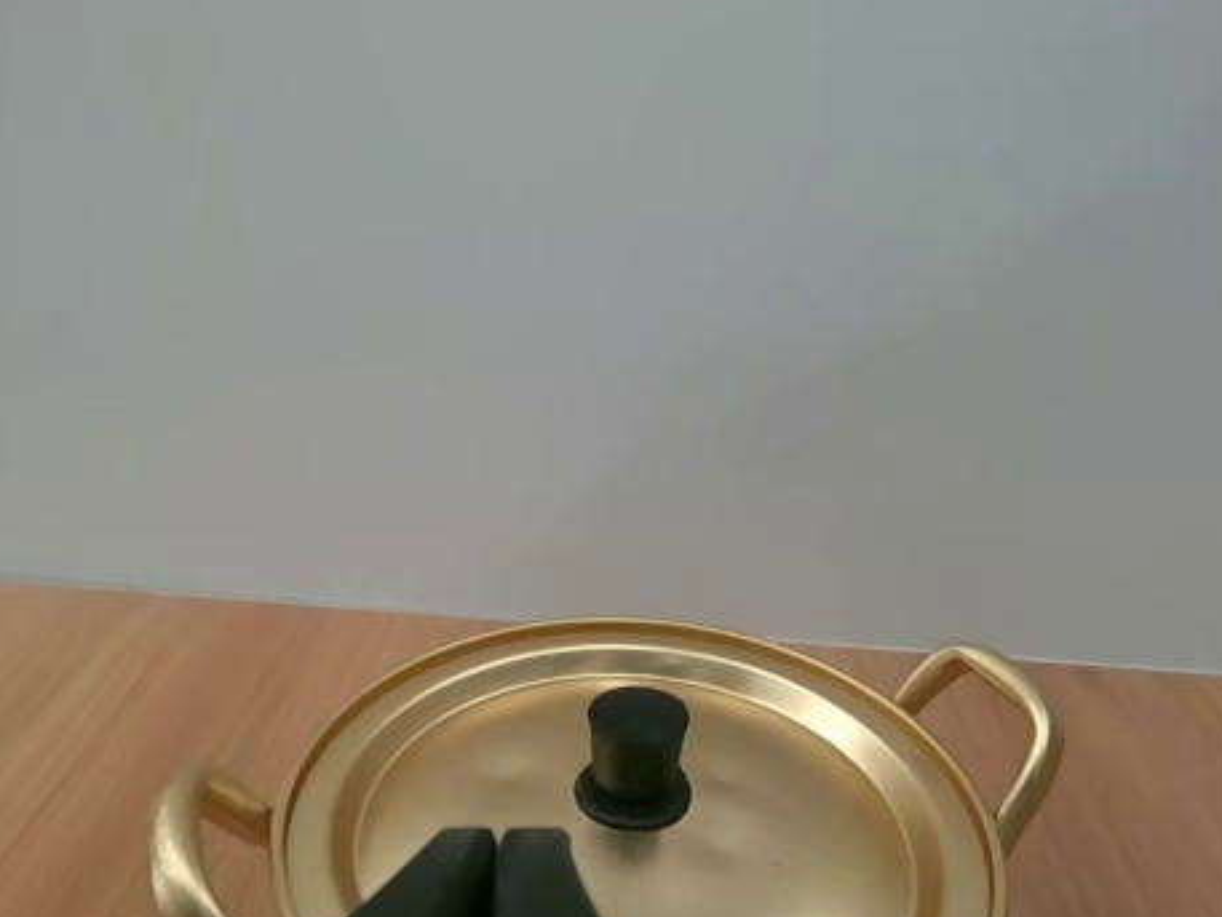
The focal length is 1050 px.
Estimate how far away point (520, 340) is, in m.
0.383
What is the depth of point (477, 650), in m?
0.278
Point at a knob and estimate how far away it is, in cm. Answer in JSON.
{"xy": [637, 749], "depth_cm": 21.2}
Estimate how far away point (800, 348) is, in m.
0.380
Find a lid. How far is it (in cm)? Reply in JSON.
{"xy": [784, 880], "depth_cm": 20.8}
